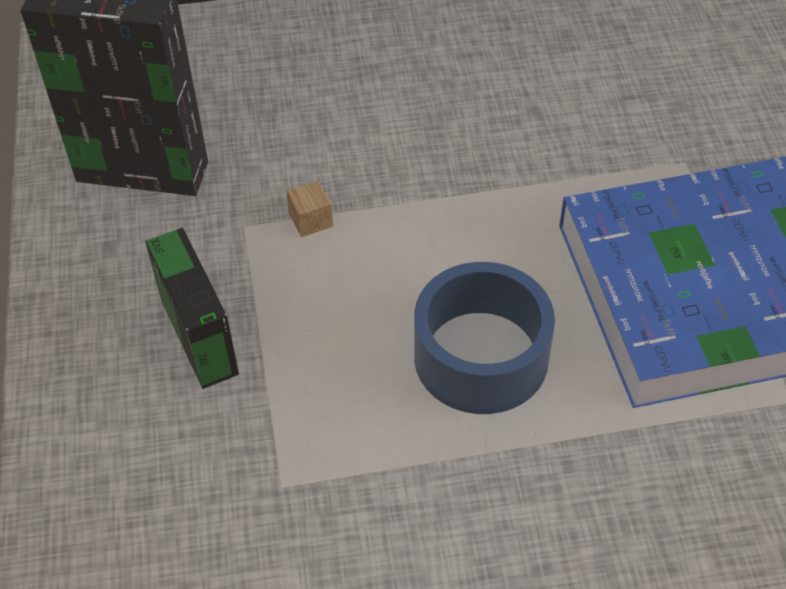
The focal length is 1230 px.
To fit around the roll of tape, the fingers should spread 9cm.
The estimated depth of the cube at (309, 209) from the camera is 91cm.
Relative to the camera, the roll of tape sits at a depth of 86cm.
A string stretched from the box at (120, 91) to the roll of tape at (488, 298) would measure 30cm.
